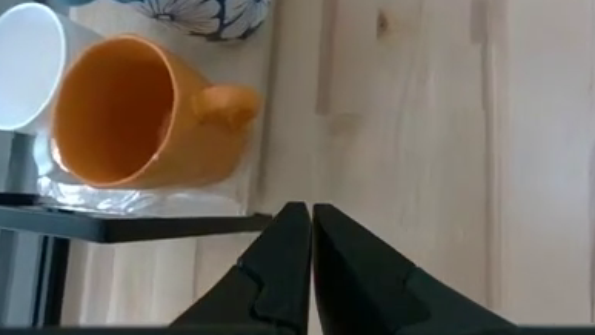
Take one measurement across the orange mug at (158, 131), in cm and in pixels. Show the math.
True size ≈ 11.9 cm
Edge pixels: (62, 86), (234, 167)
Size in the image = sqrt((234 - 62)^2 + (167 - 86)^2) = 190 px
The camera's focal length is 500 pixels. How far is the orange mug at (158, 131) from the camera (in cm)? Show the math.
Depth = focal length * true size / size in the image = 500 * 11.9 / 190 = 31.3 cm
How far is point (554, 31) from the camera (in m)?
0.317
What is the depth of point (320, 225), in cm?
9.3
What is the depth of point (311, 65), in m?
0.384
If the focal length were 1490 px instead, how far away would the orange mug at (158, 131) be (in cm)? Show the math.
Depth = focal length * true size / size in the image = 1490 * 11.9 / 190 = 93.3 cm
